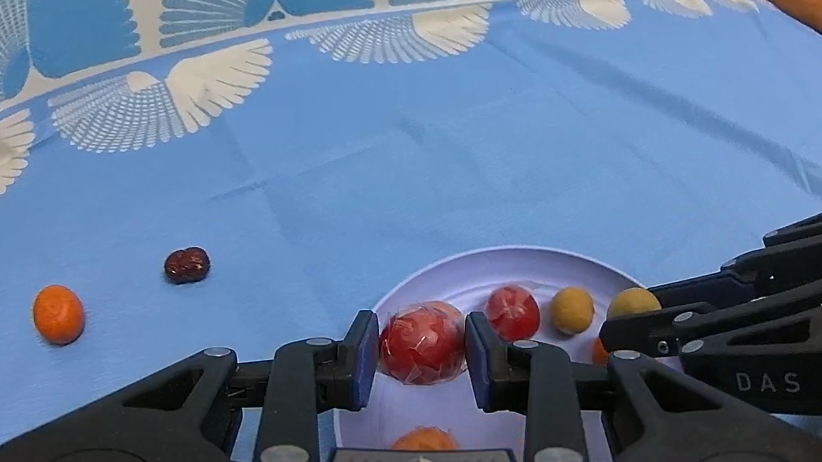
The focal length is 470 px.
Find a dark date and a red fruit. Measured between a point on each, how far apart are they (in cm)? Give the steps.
Dark date: pixel (189, 264), depth ≈ 27.5 cm
Red fruit: pixel (422, 343), depth ≈ 13.9 cm
Difference across the image ≈ 15.2 cm
Depth difference = 27.5 - 13.9 = 13.6 cm
Total distance = √(difference across the image² + depth difference²) = √(15.2² + 13.6²) = 20.4 cm
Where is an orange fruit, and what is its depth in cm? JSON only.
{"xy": [57, 312], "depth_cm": 21.8}
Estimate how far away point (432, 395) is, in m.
0.230
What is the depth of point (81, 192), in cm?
33.2
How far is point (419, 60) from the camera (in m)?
0.496
